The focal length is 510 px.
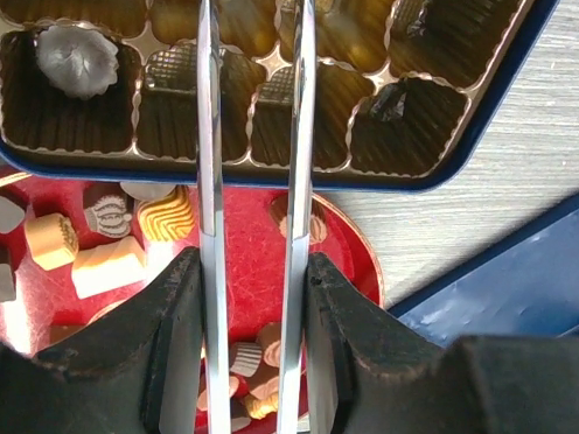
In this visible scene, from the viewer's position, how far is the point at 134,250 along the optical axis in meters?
0.252

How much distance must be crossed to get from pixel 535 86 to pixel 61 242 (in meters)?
0.256

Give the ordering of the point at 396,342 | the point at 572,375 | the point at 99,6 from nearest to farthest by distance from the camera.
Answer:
the point at 572,375 → the point at 396,342 → the point at 99,6

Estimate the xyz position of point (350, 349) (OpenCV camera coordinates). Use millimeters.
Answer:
(9, 19, 75)

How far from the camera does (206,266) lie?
0.124 m

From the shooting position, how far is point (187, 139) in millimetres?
195

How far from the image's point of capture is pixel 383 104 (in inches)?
9.80

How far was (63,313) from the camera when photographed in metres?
0.290

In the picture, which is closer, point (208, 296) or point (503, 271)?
point (208, 296)

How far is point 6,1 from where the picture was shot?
0.137m

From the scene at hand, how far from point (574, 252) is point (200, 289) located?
35.9 centimetres

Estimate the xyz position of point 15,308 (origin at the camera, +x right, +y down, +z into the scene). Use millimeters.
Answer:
(-155, 52, 277)

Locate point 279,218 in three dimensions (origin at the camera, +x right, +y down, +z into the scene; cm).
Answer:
(-0.6, 0.1, 27.2)

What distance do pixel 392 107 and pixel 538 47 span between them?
8.5 cm

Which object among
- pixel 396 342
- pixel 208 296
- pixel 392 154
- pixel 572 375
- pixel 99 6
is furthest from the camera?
pixel 392 154

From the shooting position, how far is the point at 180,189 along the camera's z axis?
0.787ft

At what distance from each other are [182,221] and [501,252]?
0.225 metres

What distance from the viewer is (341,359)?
67mm

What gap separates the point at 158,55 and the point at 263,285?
0.163 meters

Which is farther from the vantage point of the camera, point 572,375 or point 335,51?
point 335,51

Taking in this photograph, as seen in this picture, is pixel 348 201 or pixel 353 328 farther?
pixel 348 201

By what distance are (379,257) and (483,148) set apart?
3.69 inches

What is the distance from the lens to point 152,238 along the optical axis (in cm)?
24.4
